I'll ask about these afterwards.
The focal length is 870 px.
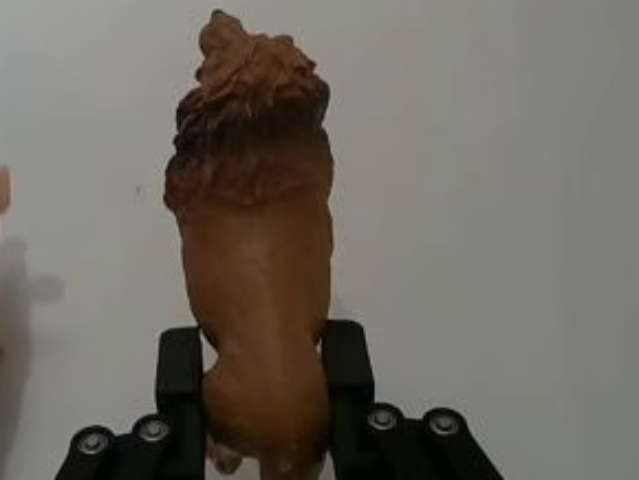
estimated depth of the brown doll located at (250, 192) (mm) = 162
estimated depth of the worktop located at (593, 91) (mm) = 312
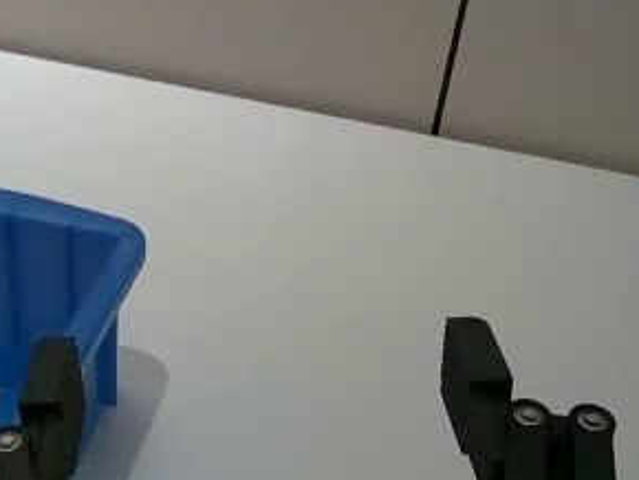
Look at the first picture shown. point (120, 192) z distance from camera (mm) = 259
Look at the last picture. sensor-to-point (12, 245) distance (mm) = 314
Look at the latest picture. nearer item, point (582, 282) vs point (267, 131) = point (582, 282)
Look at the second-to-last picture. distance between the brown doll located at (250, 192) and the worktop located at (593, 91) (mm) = 190
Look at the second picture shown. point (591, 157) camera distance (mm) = 526
